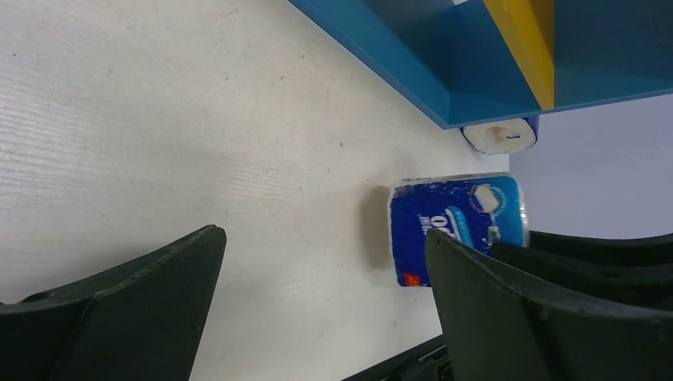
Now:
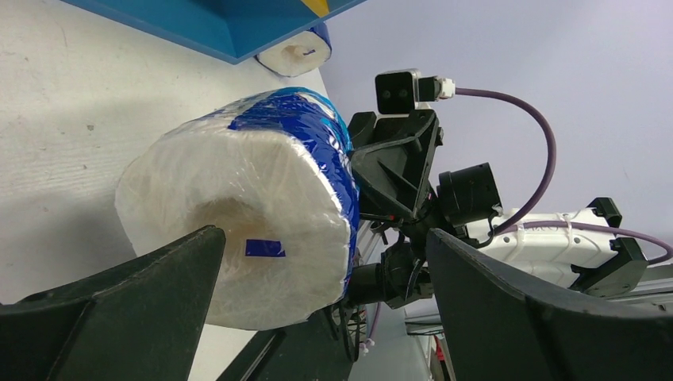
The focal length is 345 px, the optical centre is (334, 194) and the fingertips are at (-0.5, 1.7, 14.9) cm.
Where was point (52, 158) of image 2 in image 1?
[316, 157]
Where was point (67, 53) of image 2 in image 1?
[348, 91]
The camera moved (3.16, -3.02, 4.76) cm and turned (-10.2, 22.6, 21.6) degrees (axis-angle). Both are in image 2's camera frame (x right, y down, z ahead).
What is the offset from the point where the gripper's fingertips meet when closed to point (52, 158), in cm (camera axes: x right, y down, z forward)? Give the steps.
Same point in image 1: (316, 157)
Lens distortion: small
With the camera's turn undone = (316, 157) rotated by (10.2, -22.6, -21.6) degrees = (141, 125)
Shift in x = 141 - 52 = 89 px
Pixels from centre = 141 - 334 = -193 px
Depth = (focal length * move right - pixels from centre * move ahead) / shift = (345 * 3.16 - (-193) * 4.76) / 89 = (1090.2 - (-918.68)) / 89 = 2008.88 / 89 = 22.6 cm
Right of the camera ≈ -18.8 cm
Down from the camera ≈ -2.4 cm
Offset = (right, down, depth) - fingertips = (-18.8, -2.4, 22.6) - (-0.5, 1.7, 14.9) = (-18.3, -4.1, 7.7) cm
Between the fingers? no
